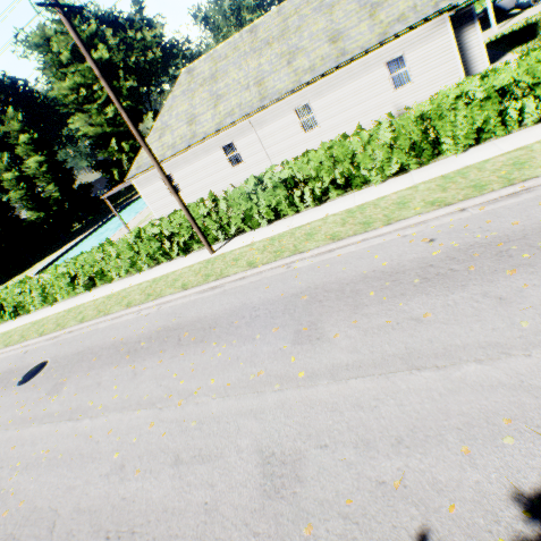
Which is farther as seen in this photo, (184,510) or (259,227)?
(259,227)

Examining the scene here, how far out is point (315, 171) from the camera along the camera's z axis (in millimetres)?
11862

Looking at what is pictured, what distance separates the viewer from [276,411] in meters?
6.09

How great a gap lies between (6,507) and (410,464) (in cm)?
774

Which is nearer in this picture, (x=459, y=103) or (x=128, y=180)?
(x=459, y=103)

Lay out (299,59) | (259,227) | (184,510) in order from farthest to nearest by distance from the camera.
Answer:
(299,59), (259,227), (184,510)

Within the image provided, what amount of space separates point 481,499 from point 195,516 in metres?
3.59

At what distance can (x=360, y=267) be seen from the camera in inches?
330

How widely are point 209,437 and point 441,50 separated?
754 inches

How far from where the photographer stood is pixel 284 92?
62.3 ft

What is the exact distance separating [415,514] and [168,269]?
40.2ft

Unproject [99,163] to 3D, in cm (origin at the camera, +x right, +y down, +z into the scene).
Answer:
(-2353, -1480, 4785)

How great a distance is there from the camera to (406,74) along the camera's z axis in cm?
1785

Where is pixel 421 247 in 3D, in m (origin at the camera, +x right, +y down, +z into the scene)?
(3.22, -0.53, 7.90)

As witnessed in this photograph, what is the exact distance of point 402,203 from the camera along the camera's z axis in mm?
9731

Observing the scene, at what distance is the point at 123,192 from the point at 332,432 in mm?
69274

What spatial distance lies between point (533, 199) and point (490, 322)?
3.60 metres

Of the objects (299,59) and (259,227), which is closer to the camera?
(259,227)

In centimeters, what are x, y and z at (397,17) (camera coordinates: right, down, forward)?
(603, -1211, 1664)

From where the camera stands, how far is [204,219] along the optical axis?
13.8 meters

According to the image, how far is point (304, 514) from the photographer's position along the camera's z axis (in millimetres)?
4600

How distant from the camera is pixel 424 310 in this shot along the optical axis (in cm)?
637

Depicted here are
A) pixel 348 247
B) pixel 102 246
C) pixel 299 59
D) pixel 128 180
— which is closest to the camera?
pixel 348 247
